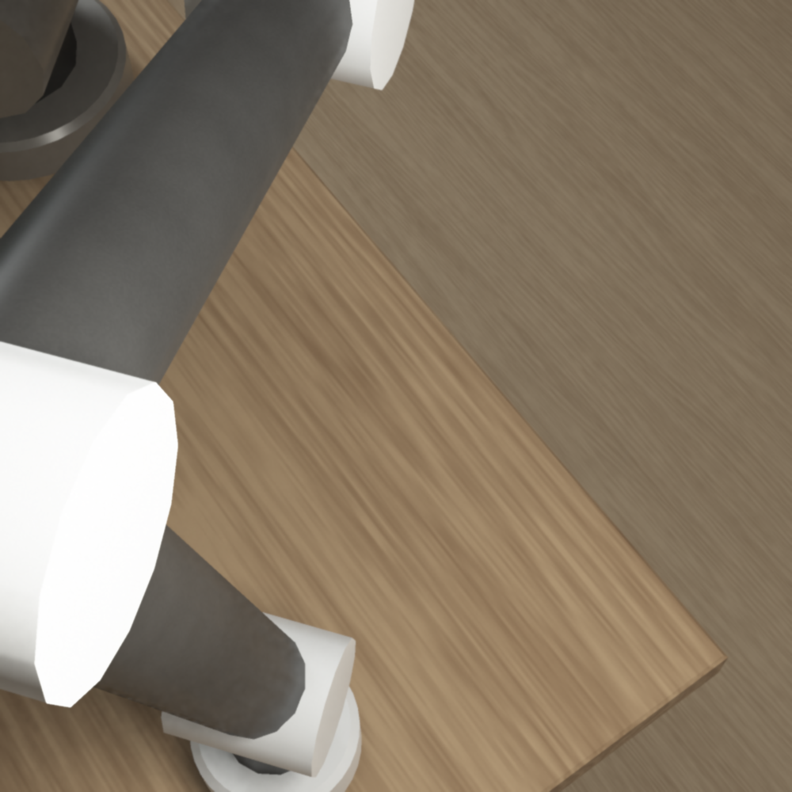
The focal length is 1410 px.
camera depth of pixel (130, 74)	86.6 cm
depth of pixel (275, 687)	50.8 cm
depth of pixel (531, 476)	75.3 cm
range to pixel (46, 97)	83.5 cm
